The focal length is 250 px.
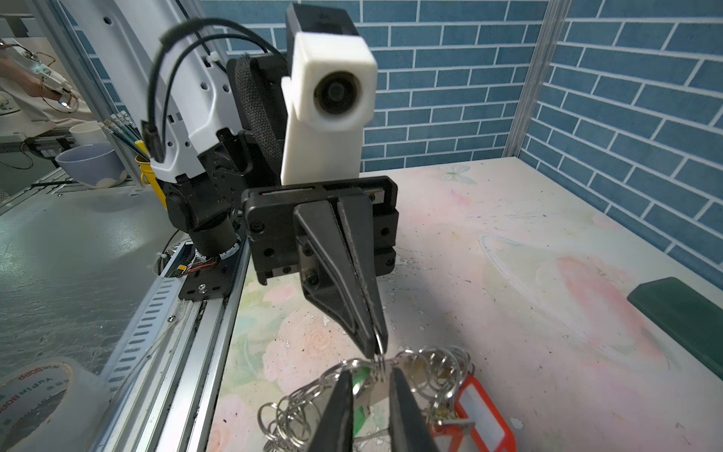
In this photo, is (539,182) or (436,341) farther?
(539,182)

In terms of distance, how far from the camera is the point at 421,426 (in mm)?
68

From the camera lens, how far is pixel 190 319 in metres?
0.351

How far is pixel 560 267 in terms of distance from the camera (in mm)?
418

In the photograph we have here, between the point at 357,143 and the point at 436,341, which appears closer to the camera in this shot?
the point at 357,143

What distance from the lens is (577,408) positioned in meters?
0.267

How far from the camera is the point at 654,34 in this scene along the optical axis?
449 millimetres

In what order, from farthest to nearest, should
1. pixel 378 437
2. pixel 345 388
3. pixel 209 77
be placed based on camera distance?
pixel 378 437 → pixel 209 77 → pixel 345 388

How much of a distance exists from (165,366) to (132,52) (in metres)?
0.311

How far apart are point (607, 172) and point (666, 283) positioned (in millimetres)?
284

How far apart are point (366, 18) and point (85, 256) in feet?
2.253

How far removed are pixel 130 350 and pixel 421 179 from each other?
606 mm

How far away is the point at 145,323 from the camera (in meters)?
0.346

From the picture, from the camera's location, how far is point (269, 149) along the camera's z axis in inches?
7.22

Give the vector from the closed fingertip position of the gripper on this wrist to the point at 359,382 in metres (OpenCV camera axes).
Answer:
(-0.003, 0.011, 0.019)

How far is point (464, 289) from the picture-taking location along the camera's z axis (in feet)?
1.264

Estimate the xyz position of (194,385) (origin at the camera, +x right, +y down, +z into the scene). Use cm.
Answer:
(-19.8, 15.8, 28.9)

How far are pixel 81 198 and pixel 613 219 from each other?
1192 mm

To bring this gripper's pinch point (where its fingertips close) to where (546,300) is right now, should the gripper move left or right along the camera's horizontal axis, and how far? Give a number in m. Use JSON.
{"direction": "right", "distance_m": 0.259}

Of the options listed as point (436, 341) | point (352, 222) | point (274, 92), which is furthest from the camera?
point (436, 341)

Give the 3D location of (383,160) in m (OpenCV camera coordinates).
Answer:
(0.046, -0.205, 0.738)

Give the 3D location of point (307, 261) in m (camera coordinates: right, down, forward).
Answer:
(-0.035, 0.014, 0.149)

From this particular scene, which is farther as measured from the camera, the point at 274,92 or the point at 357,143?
the point at 274,92

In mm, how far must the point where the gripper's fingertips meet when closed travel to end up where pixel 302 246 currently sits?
75

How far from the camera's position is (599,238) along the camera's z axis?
1.545 feet

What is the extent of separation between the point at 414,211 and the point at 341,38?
44.8cm

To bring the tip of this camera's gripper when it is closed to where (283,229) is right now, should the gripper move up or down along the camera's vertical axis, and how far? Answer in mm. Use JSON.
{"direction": "up", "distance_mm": 54}
